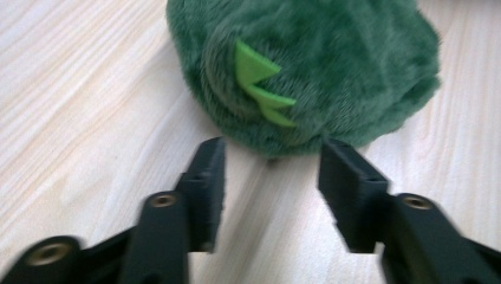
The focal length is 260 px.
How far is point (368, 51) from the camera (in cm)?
11.8
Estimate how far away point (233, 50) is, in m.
0.111
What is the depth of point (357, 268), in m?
0.136
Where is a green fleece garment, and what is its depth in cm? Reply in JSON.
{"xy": [346, 51], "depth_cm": 11.6}
